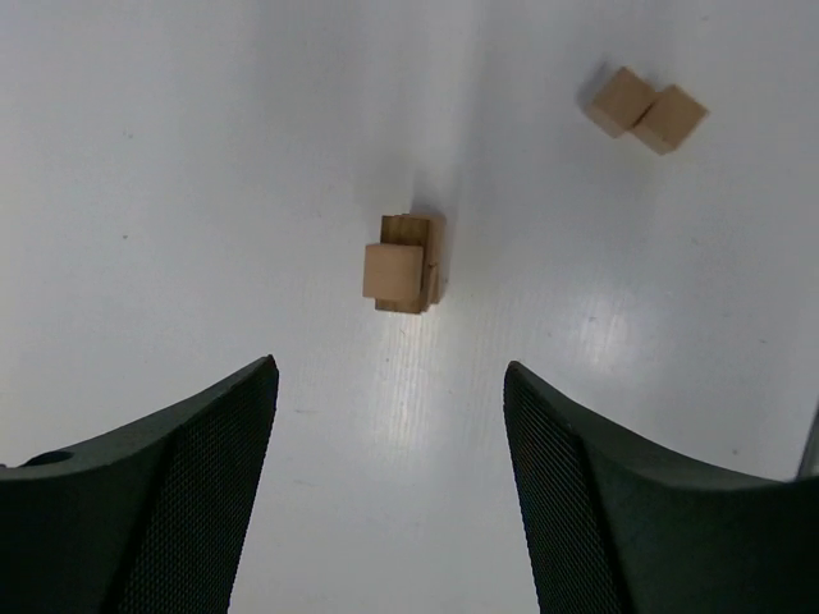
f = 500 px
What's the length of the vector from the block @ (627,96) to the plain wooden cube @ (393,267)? 19.0 cm
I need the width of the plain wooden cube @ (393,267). 3.3 cm
